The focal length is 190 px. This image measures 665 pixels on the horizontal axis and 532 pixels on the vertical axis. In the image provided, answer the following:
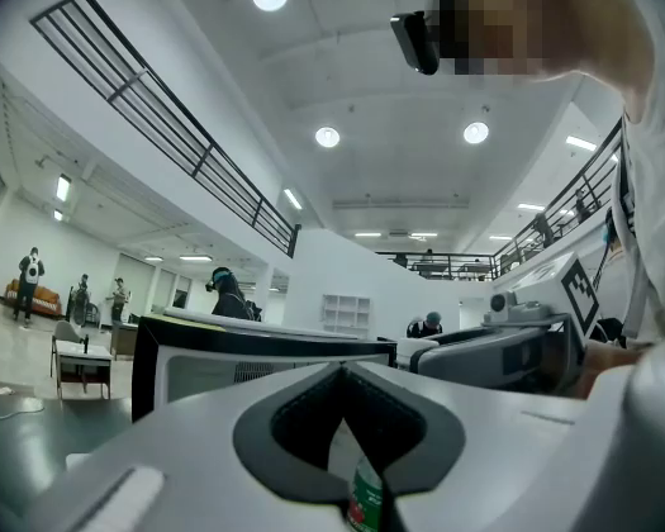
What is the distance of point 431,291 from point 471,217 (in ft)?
15.576

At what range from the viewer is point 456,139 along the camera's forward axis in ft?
12.842

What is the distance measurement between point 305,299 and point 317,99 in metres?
4.839

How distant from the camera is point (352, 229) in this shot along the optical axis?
882.4 cm

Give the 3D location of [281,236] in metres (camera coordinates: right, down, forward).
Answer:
(-1.363, -0.803, 5.020)

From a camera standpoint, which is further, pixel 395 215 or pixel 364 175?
pixel 395 215

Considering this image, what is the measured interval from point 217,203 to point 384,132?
4318 millimetres

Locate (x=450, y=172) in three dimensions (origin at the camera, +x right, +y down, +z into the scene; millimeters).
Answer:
(3594, -2896, 4940)

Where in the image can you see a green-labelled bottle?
[366, 511]

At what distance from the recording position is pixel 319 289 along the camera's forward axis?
14.914 feet

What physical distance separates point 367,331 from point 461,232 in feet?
21.603

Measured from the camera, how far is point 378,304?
4162 mm

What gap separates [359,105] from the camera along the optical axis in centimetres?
373.2

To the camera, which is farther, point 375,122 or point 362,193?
point 362,193

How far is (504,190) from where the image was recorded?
4718 mm

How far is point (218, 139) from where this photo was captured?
274.2 cm

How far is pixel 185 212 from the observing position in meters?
2.194

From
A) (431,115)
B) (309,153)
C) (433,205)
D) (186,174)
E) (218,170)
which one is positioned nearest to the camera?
(186,174)
